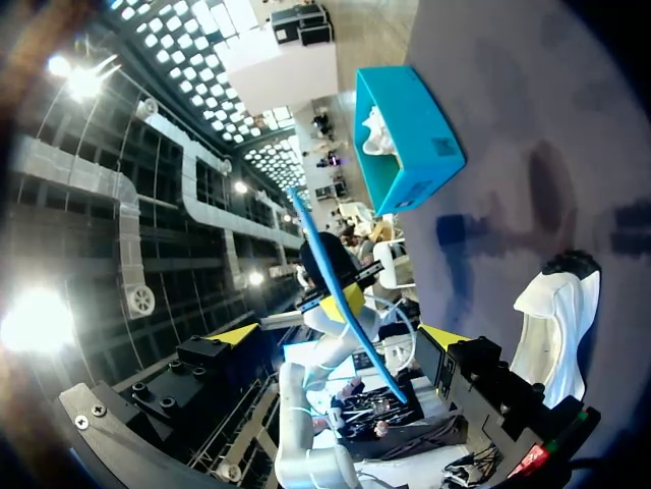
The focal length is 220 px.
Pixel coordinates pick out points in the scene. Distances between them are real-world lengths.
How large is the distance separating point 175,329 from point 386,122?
18.483ft

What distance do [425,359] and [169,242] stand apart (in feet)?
19.04

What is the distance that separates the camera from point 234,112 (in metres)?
5.14

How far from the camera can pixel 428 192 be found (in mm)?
512

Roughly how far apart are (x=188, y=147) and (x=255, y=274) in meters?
4.83

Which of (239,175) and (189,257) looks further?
(239,175)

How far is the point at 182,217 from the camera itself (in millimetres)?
4572

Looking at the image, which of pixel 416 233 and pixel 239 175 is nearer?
pixel 416 233

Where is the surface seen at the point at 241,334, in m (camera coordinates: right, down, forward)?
(-0.046, 0.039, 0.087)

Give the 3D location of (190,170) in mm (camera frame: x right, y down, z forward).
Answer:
(-4342, -2322, 4816)

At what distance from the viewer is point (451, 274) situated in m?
0.54

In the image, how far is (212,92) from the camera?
4003 mm

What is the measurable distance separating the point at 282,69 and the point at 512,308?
18.755 feet

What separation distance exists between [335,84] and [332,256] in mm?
6084

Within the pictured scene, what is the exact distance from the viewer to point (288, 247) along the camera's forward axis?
321.55 inches

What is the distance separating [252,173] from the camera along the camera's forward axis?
24.191 feet

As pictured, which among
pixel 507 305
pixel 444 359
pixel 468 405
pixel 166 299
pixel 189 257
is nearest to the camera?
pixel 468 405

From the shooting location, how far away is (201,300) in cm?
488.6

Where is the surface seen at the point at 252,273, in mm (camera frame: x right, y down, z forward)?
(-3004, 792, 6942)

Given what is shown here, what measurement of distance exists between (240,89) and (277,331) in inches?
292.19

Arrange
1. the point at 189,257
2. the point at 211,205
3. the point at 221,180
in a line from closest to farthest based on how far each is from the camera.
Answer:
the point at 189,257, the point at 211,205, the point at 221,180

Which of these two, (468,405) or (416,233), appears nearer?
(468,405)

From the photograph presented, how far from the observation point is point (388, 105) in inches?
13.90
